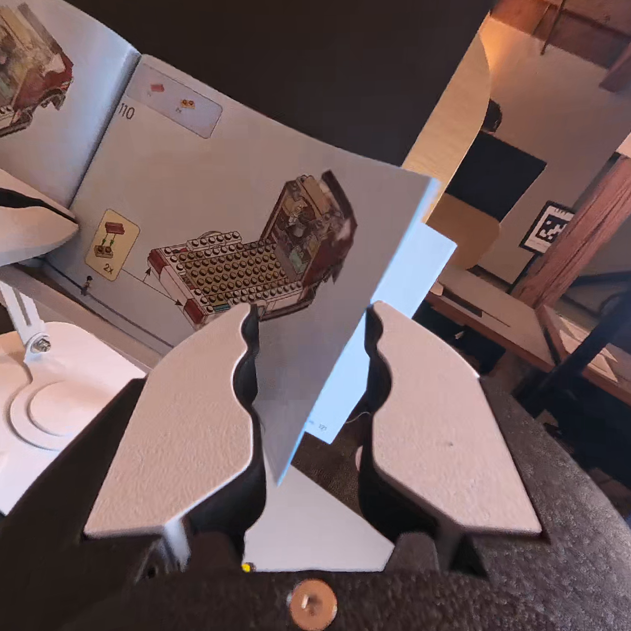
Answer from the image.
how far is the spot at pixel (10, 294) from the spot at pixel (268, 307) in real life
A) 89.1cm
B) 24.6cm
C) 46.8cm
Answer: B)
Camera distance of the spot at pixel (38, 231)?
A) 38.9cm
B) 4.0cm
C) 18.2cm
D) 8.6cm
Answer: C)
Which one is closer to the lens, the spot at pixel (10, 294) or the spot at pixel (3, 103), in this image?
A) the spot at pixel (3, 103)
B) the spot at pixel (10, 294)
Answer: A)
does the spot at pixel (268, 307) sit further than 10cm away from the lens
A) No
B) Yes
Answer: B)
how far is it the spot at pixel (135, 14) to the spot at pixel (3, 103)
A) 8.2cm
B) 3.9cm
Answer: A)
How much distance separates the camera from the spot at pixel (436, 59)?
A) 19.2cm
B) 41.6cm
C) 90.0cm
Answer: A)
